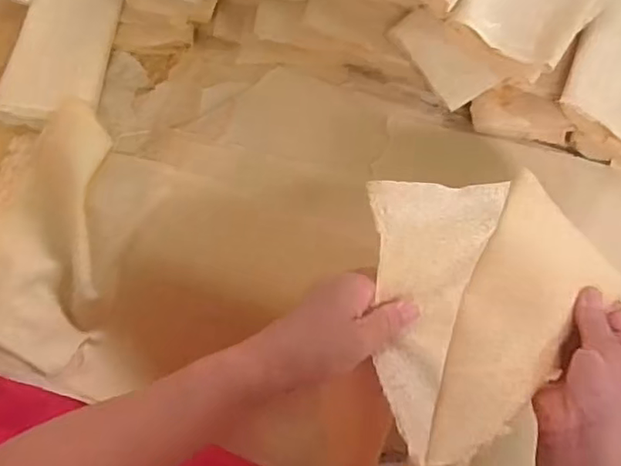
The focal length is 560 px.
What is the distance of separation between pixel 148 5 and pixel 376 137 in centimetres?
31.2

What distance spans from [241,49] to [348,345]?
0.407 m

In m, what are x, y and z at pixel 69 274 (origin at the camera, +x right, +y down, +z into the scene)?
(-0.248, 0.041, 0.556)

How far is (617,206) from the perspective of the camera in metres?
0.676

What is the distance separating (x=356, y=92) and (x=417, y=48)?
0.089 meters

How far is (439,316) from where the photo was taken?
45.3 centimetres

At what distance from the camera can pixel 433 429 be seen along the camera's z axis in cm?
40.2

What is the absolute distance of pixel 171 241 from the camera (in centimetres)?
58.1

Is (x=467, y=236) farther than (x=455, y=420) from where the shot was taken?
Yes

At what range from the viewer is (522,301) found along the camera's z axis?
467mm

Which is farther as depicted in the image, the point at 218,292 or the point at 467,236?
the point at 218,292

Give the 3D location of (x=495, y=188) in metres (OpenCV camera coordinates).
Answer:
(0.156, -0.041, 0.494)

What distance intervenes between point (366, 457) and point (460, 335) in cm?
12.6

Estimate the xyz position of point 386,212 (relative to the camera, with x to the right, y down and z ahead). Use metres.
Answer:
(0.058, -0.018, 0.451)

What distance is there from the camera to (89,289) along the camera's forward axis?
21.98 inches

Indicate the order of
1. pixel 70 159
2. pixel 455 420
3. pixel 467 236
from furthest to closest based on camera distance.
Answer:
pixel 70 159, pixel 467 236, pixel 455 420

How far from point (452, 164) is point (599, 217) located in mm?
176

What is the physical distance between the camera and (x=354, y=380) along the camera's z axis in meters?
0.485

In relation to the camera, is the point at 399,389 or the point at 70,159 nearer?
the point at 399,389

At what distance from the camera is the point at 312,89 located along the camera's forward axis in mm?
644

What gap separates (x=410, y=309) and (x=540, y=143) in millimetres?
343

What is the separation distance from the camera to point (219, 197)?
0.596 meters

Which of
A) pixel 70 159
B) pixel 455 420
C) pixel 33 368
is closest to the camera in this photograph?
pixel 455 420
